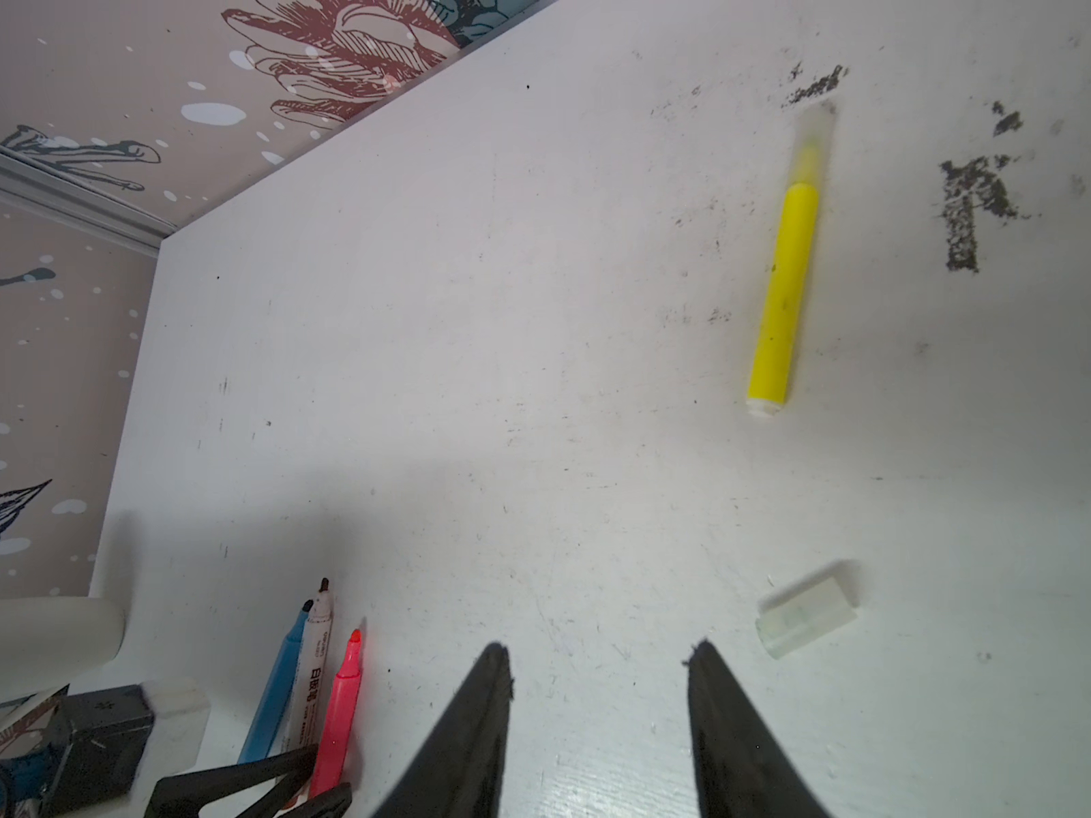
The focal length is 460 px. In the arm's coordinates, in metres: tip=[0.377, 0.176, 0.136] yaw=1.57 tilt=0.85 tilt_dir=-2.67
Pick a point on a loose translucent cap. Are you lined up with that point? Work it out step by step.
Loose translucent cap: pixel (805, 612)
Going straight down, the gripper lands at: (729, 599)
Gap right in the image: about 0.031 m
Gap up in the image: about -0.002 m
Image right, in the arm's axes = (cos(yaw), sin(yaw)) = (cos(1.57), sin(1.57)) = (0.001, 1.000)
Image up, in the arm's axes = (-sin(yaw), cos(yaw)) = (-1.000, 0.001)
Move = gap right * image right + gap up * image up = 0.031 * (0.001, 1.000) + (-0.002) * (-1.000, 0.001) = (0.002, 0.031) m
New position = tip + move = (0.377, 0.176) + (0.002, 0.031) = (0.379, 0.207) m
Length of the move = sqrt(0.002^2 + 0.031^2) = 0.031 m
Lined up (within 0.02 m)? 0.031 >= 0.02, so no
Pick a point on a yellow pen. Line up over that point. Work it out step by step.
Yellow pen: pixel (785, 283)
Going straight down, the gripper lands at: (729, 599)
Gap right in the image: about 0.037 m
Gap up in the image: about 0.125 m
Image right, in the arm's axes = (cos(yaw), sin(yaw)) = (cos(1.57), sin(1.57)) = (0.001, 1.000)
Image up, in the arm's axes = (-sin(yaw), cos(yaw)) = (-1.000, 0.001)
Move = gap right * image right + gap up * image up = 0.037 * (0.001, 1.000) + 0.125 * (-1.000, 0.001) = (-0.125, 0.037) m
New position = tip + move = (0.377, 0.176) + (-0.125, 0.037) = (0.252, 0.213) m
Length of the move = sqrt((-0.125)^2 + 0.037^2) = 0.130 m
Lined up already (within 0.02 m)? 0.130 >= 0.02, so no
